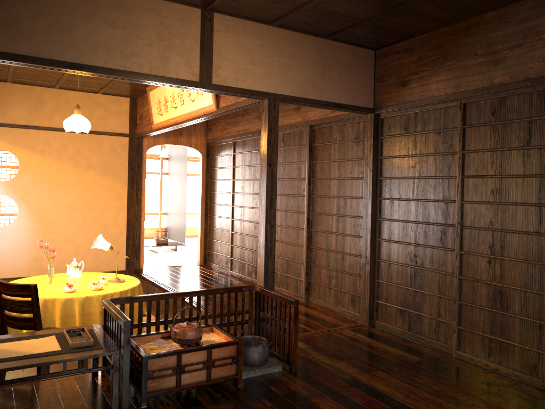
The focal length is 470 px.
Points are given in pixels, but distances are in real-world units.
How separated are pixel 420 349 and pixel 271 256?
142 centimetres

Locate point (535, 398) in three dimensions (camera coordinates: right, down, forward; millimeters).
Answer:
(1635, 1293, 2937)

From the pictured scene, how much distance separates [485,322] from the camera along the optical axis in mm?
3443

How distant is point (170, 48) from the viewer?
3.40 meters

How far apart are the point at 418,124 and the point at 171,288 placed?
360cm

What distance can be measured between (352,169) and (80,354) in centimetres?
310

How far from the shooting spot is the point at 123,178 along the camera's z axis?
706cm

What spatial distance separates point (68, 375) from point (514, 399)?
9.34 feet

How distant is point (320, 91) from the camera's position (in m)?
4.11

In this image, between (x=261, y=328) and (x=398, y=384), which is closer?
(x=398, y=384)

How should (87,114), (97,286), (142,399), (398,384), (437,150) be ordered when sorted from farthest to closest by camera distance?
(87,114)
(97,286)
(437,150)
(398,384)
(142,399)

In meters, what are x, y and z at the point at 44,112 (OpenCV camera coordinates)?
(-3.14, -1.08, 6.49)

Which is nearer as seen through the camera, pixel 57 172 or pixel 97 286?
pixel 97 286

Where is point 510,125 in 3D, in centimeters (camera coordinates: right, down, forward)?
(167, -46, 331)

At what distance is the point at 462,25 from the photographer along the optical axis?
364 centimetres

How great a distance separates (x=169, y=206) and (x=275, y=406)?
30.2 ft

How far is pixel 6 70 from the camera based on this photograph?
18.4 feet

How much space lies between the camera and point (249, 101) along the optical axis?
409 centimetres

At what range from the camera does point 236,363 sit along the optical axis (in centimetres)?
297

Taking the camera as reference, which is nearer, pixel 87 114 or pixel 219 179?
pixel 87 114

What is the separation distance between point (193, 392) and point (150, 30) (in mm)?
2438

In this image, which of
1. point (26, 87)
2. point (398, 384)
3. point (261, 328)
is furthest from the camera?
point (26, 87)

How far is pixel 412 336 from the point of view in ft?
13.3
